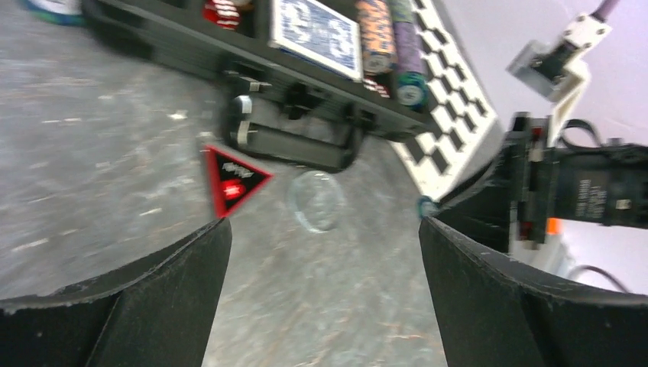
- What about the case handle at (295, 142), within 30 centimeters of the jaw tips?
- yes
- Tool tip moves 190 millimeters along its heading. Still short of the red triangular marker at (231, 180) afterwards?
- no
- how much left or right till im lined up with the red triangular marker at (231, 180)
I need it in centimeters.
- 7.2 centimeters to the left
